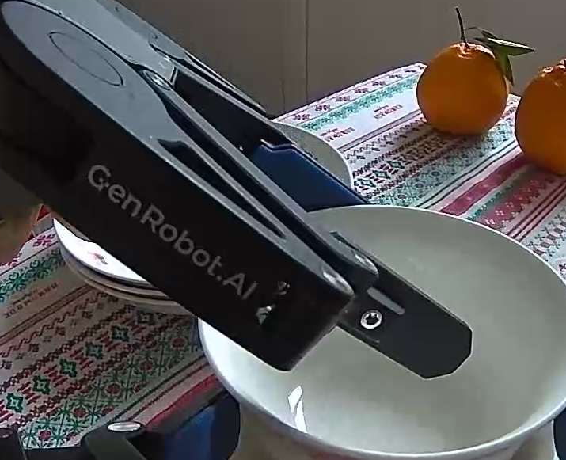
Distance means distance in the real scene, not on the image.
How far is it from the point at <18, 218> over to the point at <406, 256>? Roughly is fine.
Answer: Roughly 5 inches.
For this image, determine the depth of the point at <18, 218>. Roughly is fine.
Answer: It's roughly 6 inches from the lens.
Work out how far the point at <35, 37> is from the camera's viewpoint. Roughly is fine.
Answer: It's roughly 4 inches from the lens.
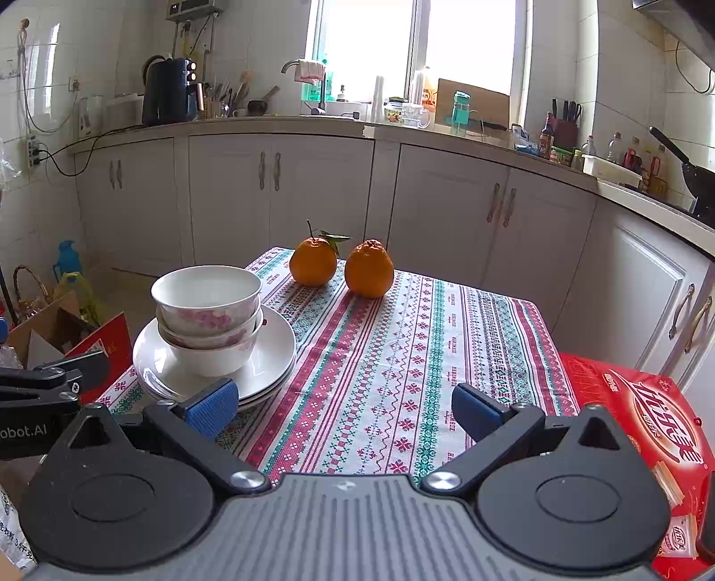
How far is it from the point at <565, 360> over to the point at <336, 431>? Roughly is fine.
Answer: Roughly 16 inches.
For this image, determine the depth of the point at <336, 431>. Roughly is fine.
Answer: It's roughly 12 inches from the lens.
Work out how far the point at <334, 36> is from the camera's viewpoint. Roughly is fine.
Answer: It's roughly 51 inches from the lens.
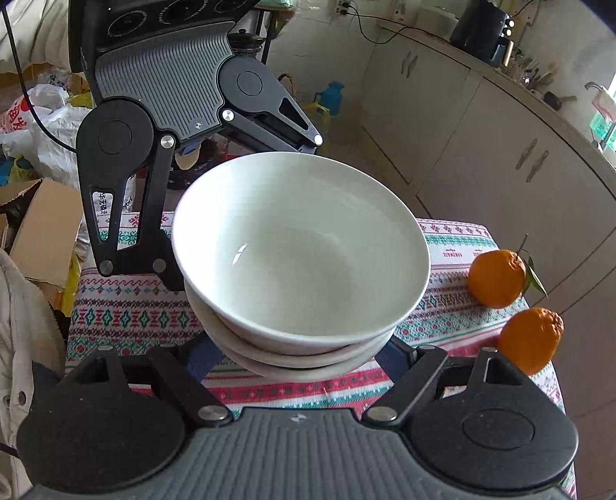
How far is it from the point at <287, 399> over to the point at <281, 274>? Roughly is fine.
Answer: Roughly 5 inches.
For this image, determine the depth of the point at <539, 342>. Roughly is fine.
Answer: It's roughly 9 inches from the lens.
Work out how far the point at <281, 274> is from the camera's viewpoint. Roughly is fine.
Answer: It's roughly 6 inches from the lens.
